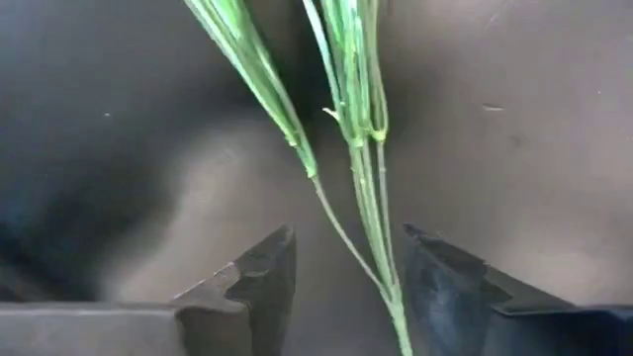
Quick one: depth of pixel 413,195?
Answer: About 144 mm.
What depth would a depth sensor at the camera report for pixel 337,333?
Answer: About 180 mm.
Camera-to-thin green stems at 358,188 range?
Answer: 134 mm from the camera.
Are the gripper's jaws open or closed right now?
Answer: The gripper is open, with a gap between its two dark jaws.
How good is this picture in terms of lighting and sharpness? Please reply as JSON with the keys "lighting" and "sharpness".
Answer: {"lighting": "uneven, with soft bright patches and dark shadows on the surface", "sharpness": "somewhat soft and blurry"}
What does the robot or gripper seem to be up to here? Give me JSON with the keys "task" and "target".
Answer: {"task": "apparently getting ready to grasp, or having just let go of, something on a dark surface", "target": "a branching bunch of thin green stems that looks like an artificial plant"}
